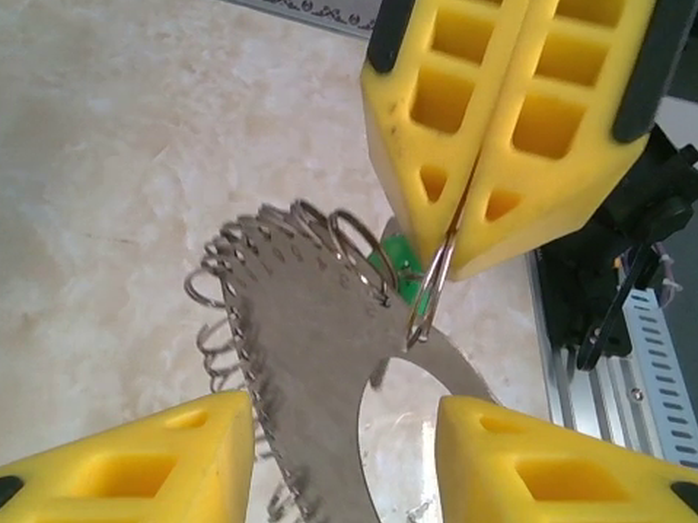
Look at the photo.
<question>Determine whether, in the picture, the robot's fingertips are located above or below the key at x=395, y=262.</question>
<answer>below</answer>
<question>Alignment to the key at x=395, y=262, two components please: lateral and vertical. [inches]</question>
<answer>right 0.4 in, up 0.6 in</answer>
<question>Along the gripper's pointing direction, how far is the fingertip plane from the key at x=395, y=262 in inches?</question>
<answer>1.1 in</answer>
